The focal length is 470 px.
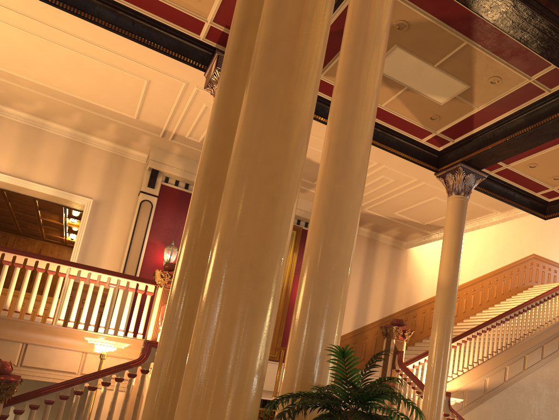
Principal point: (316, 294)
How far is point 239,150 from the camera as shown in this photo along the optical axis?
2.15 m

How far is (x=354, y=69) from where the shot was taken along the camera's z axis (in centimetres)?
343

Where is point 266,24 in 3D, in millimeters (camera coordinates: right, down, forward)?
(-260, -1283, 2261)

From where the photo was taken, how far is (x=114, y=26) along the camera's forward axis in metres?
6.15

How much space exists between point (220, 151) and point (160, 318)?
4.48 metres

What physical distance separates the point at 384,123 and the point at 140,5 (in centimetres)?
389

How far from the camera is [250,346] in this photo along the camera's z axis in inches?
77.9

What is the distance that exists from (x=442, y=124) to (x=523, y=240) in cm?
1035

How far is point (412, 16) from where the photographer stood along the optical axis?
18.1 feet

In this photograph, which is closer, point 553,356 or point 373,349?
point 553,356

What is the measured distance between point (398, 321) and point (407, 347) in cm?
509

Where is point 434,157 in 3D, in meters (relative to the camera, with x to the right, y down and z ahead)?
(2.06, -2.44, 8.48)

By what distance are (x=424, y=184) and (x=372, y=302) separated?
4.22 metres

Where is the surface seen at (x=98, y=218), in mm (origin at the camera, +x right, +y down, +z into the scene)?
(-4733, -1642, 10238)

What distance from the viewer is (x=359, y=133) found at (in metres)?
3.35

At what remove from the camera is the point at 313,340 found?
307 cm

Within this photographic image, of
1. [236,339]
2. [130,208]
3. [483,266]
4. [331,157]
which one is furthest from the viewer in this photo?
[483,266]

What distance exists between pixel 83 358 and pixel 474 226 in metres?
9.10

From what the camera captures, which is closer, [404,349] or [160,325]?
[160,325]

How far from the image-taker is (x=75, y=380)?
5331mm

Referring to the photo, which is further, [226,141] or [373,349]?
[373,349]

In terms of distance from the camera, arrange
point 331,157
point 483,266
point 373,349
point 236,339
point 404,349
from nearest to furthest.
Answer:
1. point 236,339
2. point 331,157
3. point 404,349
4. point 373,349
5. point 483,266

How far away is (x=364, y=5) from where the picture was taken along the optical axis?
11.6 ft
